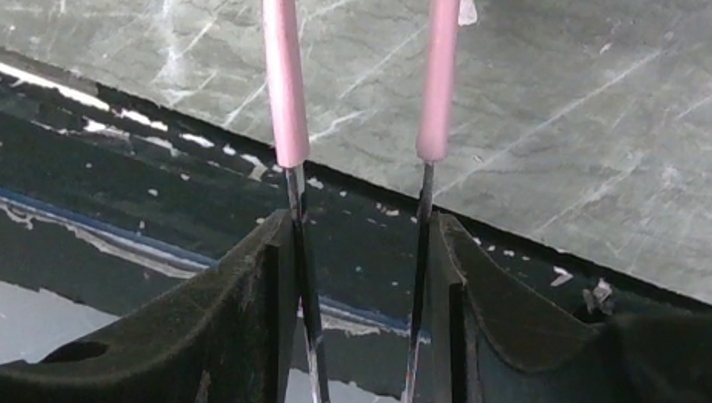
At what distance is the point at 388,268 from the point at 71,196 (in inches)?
4.85

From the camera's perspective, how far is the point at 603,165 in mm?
217

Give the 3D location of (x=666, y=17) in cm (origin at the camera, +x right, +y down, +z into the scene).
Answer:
(8.7, -5.1, 17.7)

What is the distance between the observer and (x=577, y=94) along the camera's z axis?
199mm

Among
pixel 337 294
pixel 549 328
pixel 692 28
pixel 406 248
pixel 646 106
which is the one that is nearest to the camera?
pixel 549 328

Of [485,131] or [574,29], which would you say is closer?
[574,29]

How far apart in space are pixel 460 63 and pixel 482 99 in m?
0.015

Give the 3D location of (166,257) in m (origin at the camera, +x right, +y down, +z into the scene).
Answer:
(-0.075, 0.022, 0.273)

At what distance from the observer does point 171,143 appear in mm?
234

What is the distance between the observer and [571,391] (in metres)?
0.045

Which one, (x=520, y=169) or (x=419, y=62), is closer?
(x=419, y=62)

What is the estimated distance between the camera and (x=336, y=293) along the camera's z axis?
27.9cm

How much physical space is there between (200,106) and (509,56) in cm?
10.2

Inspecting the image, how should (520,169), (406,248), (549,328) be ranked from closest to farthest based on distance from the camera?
(549,328) → (520,169) → (406,248)

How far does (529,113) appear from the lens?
8.11 inches

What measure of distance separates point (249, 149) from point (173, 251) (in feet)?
0.211

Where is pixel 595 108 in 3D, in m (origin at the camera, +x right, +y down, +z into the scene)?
(0.074, -0.029, 0.201)

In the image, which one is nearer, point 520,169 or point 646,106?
point 646,106

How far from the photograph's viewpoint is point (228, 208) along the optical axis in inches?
9.93

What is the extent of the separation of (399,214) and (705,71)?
11.2cm

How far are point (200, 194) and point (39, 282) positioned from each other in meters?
0.096

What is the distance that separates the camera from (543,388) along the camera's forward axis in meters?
0.047

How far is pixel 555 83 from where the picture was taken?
19.7cm
